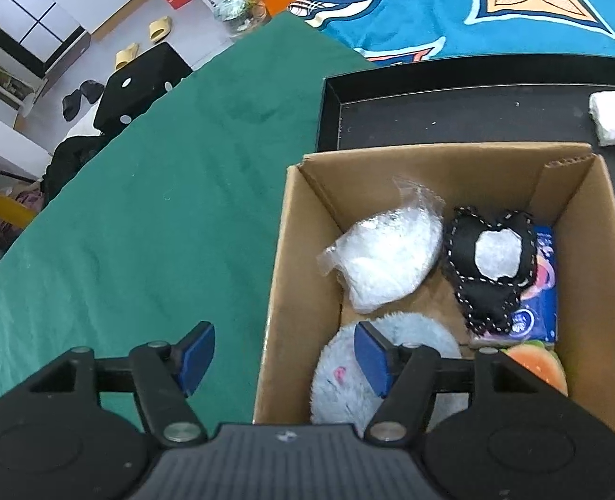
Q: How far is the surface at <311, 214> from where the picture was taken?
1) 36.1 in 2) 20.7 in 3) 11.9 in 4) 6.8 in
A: 4)
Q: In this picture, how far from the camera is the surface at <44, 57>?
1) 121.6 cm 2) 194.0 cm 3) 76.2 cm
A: 2)
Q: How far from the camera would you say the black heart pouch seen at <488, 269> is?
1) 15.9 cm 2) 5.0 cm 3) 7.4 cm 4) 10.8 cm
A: 1)
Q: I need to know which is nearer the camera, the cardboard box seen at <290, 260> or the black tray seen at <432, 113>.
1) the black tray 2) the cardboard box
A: 2)
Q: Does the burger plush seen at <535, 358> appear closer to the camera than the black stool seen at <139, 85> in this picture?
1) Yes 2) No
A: 1)
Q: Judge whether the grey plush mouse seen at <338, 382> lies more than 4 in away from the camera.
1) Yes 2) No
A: 1)
